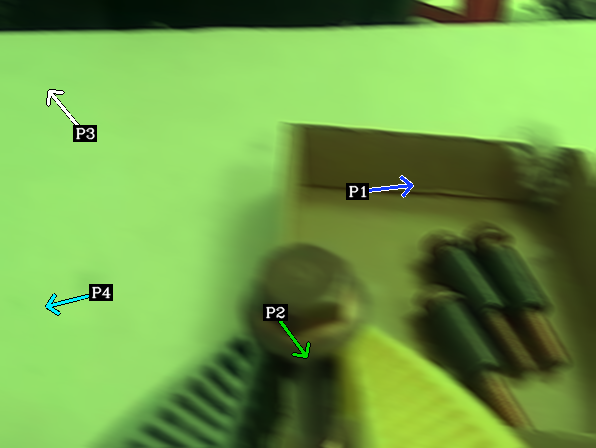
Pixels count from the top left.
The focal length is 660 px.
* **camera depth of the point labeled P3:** 15.5 in
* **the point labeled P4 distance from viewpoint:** 11.9 in
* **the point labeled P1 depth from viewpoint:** 14.1 in
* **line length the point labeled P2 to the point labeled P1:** 10.0 in
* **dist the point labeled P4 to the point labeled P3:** 5.9 in
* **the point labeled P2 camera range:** 4.5 in
